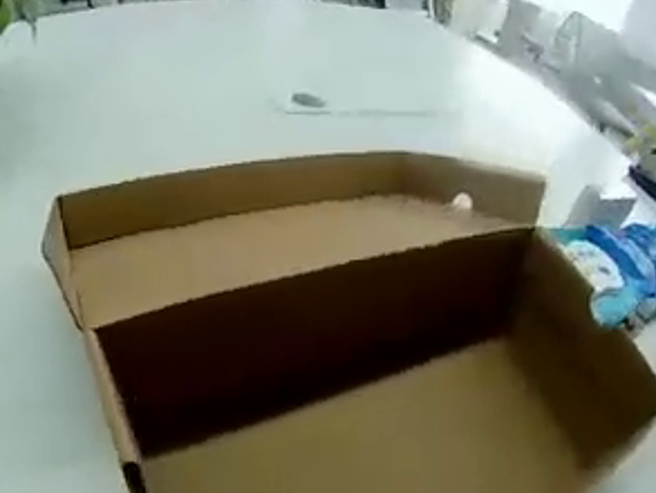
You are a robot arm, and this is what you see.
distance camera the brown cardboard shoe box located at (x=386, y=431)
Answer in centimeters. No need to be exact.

Approximately 27 centimeters.

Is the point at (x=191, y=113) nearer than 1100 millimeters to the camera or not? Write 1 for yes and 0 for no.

1

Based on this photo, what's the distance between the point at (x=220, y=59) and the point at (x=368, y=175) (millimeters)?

Close to 365 millimeters.

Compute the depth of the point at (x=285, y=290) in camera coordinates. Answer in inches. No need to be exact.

About 9 inches from the camera.

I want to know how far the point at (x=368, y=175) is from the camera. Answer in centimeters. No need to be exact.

The depth is 42 centimeters.

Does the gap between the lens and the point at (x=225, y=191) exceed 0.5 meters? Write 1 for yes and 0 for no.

0

